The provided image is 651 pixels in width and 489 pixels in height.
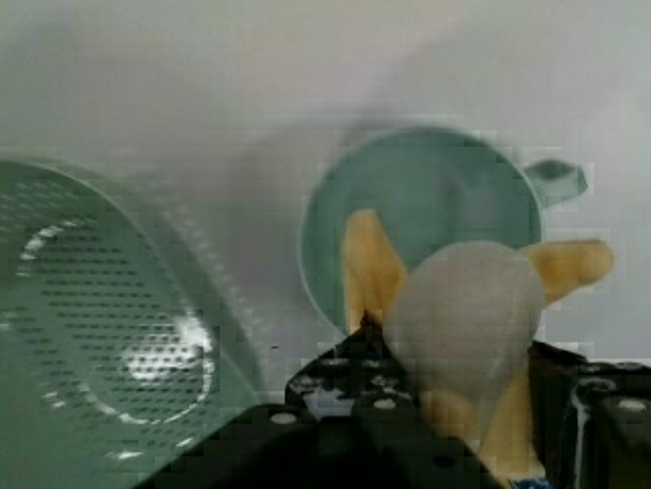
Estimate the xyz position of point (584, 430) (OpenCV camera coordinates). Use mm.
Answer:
(50, 36, 123)

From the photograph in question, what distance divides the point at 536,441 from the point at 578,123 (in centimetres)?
29.8

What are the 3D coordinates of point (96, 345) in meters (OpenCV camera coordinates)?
(-0.135, 0.059, 0.371)

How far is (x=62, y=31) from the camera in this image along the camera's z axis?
0.400 meters

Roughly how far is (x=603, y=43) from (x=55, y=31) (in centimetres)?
35.0

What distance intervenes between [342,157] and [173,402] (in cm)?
17.8

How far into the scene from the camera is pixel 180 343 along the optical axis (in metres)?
0.371

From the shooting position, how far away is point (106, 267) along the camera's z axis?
369mm

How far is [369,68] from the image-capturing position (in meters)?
0.400

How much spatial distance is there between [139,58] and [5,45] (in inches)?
3.37

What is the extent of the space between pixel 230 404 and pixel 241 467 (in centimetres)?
28.4

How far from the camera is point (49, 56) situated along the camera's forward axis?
0.399m

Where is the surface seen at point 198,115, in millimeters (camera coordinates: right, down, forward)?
(-81, -82, 396)

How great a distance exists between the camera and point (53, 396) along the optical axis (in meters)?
0.364

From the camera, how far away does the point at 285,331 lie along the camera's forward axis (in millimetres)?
372

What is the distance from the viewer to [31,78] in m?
0.397

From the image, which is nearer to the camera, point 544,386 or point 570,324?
point 544,386

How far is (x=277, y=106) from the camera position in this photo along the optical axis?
39.7 cm

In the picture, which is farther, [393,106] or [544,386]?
[393,106]

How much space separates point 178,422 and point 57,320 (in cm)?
9.3

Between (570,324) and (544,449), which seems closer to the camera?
(544,449)
